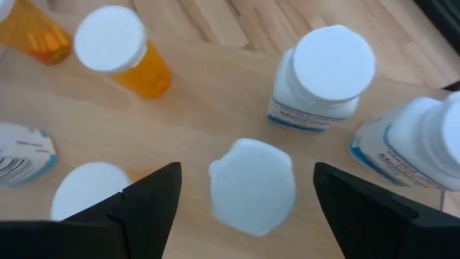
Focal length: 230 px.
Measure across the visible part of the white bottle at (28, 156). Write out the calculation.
Actual size ≈ 4.4 cm
Edge pixels: (28, 127), (28, 180)
Size in the image = 180 - 127 = 53 px
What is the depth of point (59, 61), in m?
0.22
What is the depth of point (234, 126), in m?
0.20
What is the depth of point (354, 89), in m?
0.11
